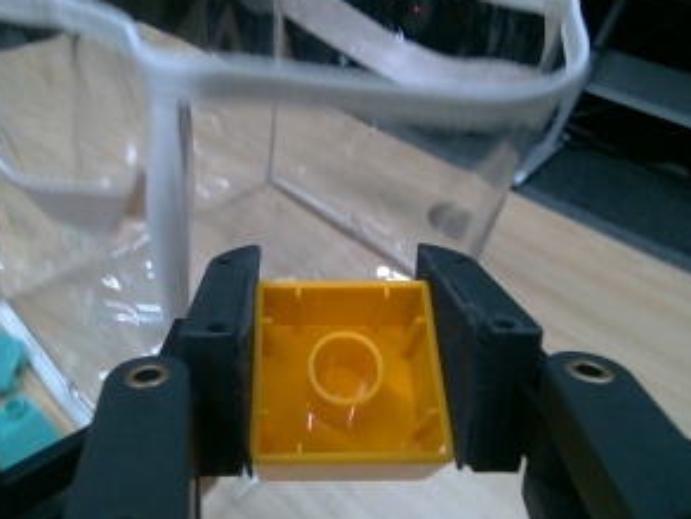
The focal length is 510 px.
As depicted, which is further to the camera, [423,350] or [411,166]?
[411,166]

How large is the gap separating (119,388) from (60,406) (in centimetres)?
25.3

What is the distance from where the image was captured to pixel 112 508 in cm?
4.5

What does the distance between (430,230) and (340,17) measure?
188 mm

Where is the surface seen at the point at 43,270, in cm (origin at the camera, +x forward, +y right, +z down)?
(33.5, -20.8, 0.8)

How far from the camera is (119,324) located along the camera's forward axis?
1.034 feet

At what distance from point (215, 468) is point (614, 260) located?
1.470ft

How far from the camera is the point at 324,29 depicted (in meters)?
0.327

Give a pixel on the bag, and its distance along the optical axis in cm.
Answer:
(246, 145), 47.6 cm

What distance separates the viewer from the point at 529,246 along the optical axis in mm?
445

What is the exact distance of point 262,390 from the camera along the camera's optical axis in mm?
84

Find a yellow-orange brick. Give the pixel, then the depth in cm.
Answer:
(350,373), 9.0 cm

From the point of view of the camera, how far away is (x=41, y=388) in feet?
0.899

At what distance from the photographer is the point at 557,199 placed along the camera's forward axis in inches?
68.09

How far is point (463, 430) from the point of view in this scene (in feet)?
0.256

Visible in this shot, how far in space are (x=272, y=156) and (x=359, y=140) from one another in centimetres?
13.1

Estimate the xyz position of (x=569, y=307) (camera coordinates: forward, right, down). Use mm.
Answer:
(397, 165, 36)

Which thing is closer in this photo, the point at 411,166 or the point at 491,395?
the point at 491,395

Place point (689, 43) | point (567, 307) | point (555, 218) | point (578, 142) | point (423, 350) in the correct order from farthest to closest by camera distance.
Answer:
point (578, 142)
point (689, 43)
point (555, 218)
point (567, 307)
point (423, 350)
